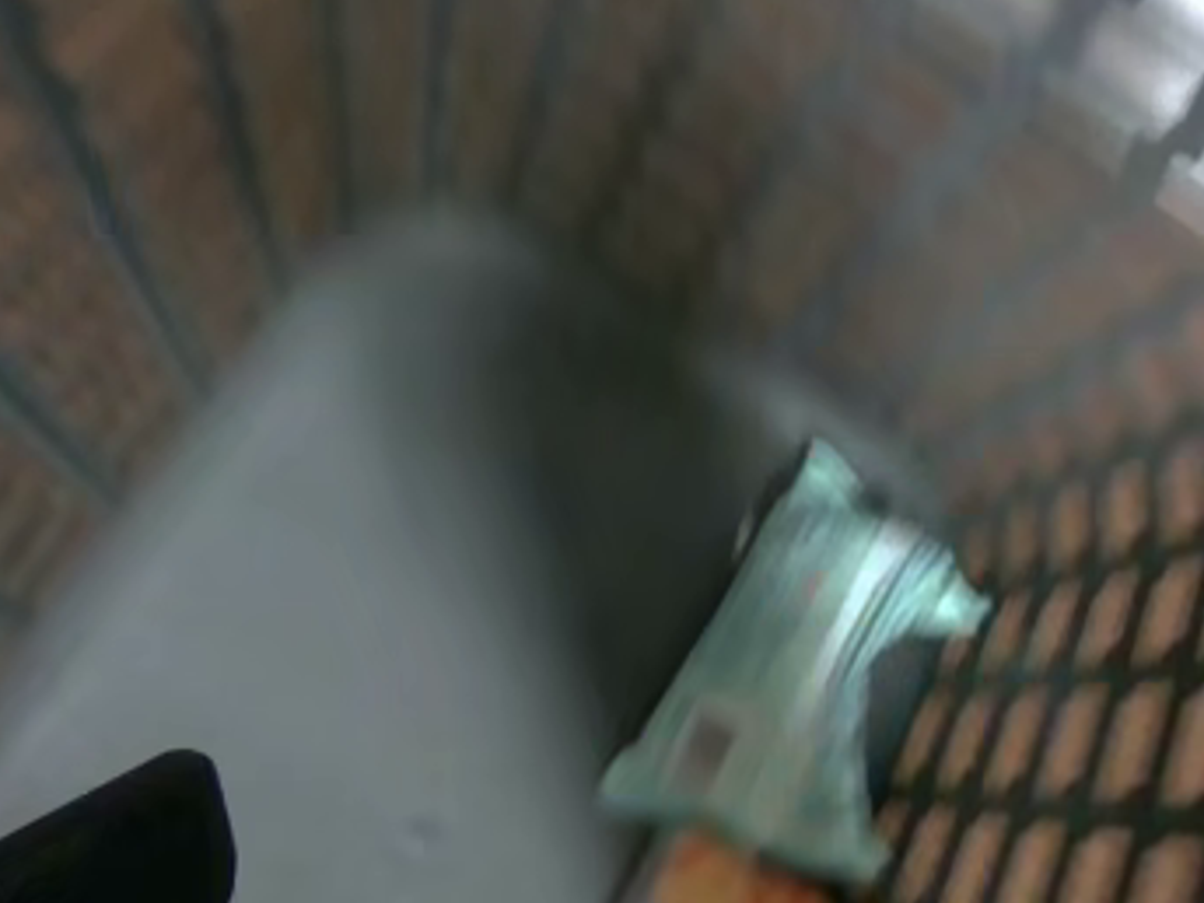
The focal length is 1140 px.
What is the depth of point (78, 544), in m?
0.29
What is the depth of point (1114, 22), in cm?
22.5
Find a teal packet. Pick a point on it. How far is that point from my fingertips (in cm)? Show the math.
Where the fingertips would meet: at (757, 822), depth ≈ 9.5 cm
Teal packet: at (740, 764), depth ≈ 32.5 cm
Ahead = object depth - fingertip depth = 32.5 - 9.5 = 23.0 cm
Right of the fingertips ≈ -0.7 cm
Down from the fingertips ≈ 6.5 cm
Straight-line distance = √(ahead² + right² + down²) = √(23.0² + (-0.7)² + 6.5²) = 23.9 cm
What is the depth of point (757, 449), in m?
0.38
